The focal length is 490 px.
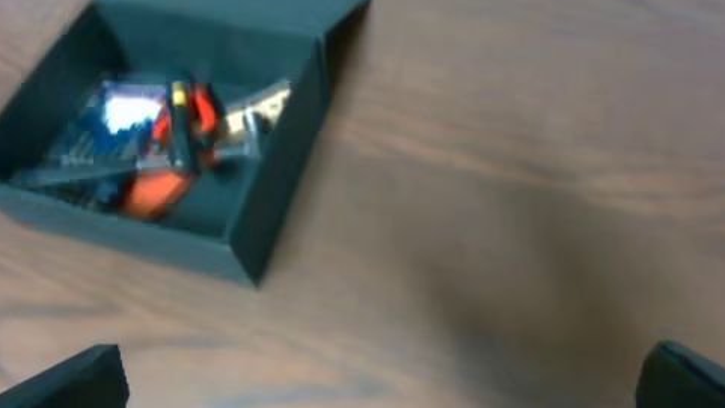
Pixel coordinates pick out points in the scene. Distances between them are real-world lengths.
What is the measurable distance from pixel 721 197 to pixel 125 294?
1.509 ft

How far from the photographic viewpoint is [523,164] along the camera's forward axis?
1.321 feet

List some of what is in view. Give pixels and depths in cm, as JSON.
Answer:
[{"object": "container", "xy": [279, 178], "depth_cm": 34.9}]

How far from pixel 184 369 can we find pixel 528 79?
0.374 m

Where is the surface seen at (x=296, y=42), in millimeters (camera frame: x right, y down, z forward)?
(-51, -124, 375)

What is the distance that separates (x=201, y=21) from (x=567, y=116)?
316 millimetres

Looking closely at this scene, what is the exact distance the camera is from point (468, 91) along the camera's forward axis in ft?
1.451

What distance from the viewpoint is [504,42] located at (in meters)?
0.473

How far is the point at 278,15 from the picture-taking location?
0.402 meters

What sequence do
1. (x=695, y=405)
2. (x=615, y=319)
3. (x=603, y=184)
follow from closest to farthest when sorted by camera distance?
(x=695, y=405)
(x=615, y=319)
(x=603, y=184)

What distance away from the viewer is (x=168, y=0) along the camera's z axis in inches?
15.43

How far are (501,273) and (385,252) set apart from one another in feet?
0.280

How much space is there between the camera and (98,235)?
1.097 feet

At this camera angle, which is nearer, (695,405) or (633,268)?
(695,405)

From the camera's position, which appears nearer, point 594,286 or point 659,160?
point 594,286

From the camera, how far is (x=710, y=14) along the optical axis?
0.490m

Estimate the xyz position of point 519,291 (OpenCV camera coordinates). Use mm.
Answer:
(111, 62, 348)

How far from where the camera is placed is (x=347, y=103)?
17.17 inches
